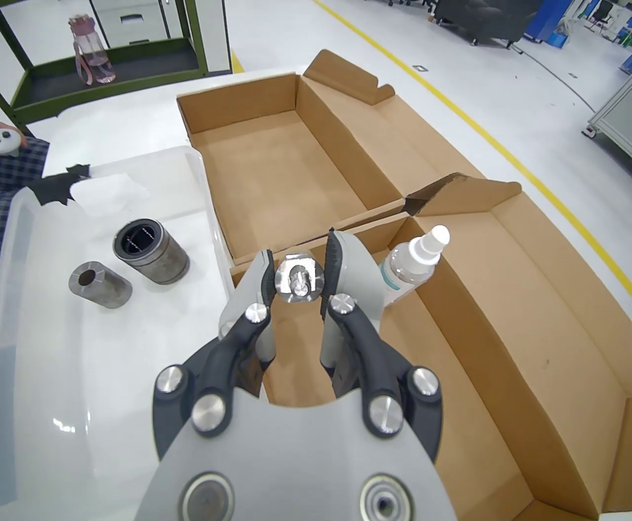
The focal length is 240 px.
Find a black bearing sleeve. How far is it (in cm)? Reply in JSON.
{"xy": [150, 250], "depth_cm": 23.1}
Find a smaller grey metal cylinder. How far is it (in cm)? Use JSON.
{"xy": [100, 284], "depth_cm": 23.4}
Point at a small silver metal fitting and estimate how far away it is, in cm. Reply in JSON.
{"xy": [296, 286], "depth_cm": 11.1}
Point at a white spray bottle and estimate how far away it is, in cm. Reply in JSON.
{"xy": [411, 266], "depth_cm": 19.5}
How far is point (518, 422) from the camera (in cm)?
20.2
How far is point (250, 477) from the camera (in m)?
0.047
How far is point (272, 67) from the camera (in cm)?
177.6
